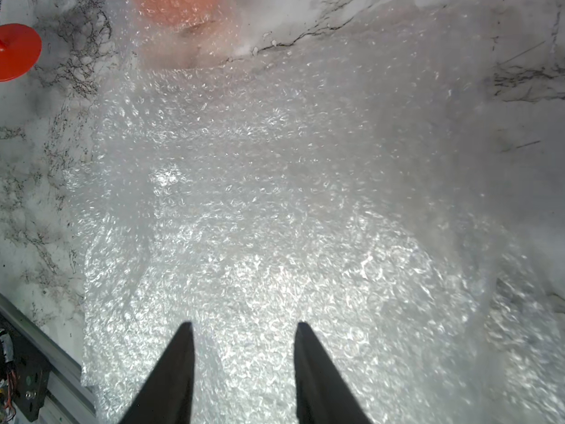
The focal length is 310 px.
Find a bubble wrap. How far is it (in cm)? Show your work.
Position in the image: (275, 196)
Edges: (85, 312), (502, 233)
Size in pixels = √((502 − 85)² + (312 − 233)²) = 424 px
True size ≈ 31.7 cm
Distance from the camera = focal length × true size ÷ size in pixels = 310 × 31.7 ÷ 424 = 23.2 cm
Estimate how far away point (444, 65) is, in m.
0.201
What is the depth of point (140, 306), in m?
0.272
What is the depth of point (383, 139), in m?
0.213
